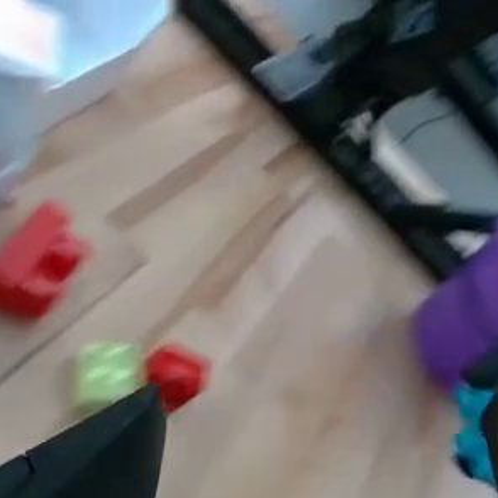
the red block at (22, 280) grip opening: 37 mm
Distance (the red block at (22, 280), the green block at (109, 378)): 68 mm
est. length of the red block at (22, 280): 63 mm
